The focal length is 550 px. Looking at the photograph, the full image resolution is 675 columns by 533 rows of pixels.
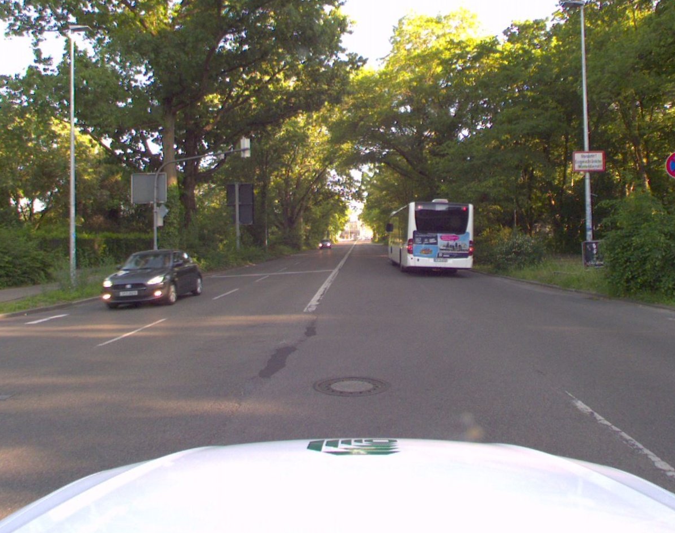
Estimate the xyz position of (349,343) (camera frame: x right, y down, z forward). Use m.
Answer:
(0.18, 1.10, 8.14)

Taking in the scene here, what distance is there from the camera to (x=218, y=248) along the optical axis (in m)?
32.7

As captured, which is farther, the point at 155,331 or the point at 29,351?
the point at 155,331

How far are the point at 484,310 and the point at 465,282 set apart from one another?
7.28m

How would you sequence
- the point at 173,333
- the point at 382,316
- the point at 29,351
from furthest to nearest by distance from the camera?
the point at 382,316
the point at 173,333
the point at 29,351

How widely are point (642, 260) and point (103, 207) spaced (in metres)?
45.6

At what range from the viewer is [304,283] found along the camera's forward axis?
1856 centimetres

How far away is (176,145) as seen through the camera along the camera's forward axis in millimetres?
30869

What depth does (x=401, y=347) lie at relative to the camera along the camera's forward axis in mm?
7633

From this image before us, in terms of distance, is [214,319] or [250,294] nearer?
[214,319]

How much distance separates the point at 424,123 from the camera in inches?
1473

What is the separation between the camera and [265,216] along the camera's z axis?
163 feet

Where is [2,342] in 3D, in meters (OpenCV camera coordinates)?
(-5.76, 1.26, 9.66)

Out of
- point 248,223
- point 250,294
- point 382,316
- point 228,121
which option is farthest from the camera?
point 248,223

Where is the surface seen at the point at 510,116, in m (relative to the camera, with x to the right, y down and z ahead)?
(8.96, -7.67, 27.83)

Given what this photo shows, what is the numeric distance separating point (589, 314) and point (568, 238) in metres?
29.9

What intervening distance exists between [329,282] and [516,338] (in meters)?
11.1

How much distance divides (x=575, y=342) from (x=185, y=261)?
37.0ft

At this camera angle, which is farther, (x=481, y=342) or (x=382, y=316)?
(x=382, y=316)

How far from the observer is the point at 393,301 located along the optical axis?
41.9ft

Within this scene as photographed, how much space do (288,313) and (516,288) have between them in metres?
8.30

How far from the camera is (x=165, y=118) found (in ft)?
85.0

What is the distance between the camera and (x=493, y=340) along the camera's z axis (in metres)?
7.95
